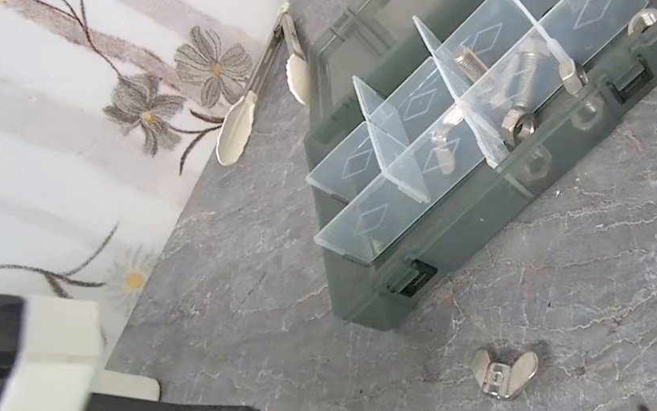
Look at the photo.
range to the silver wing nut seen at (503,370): 0.31 m
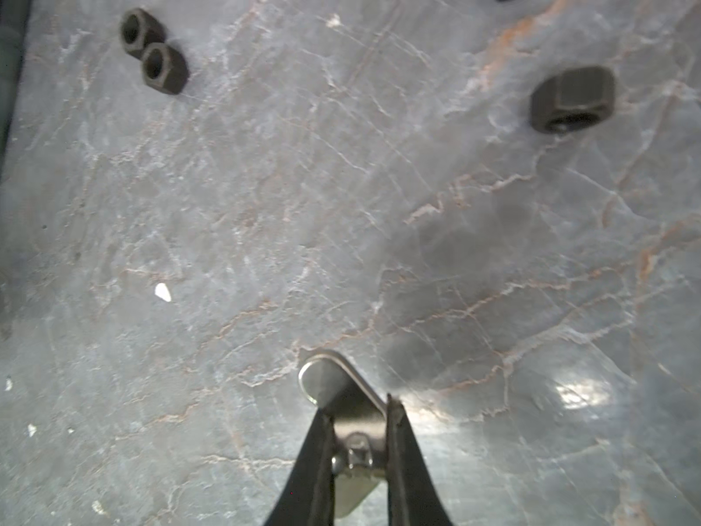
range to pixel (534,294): 0.11 m
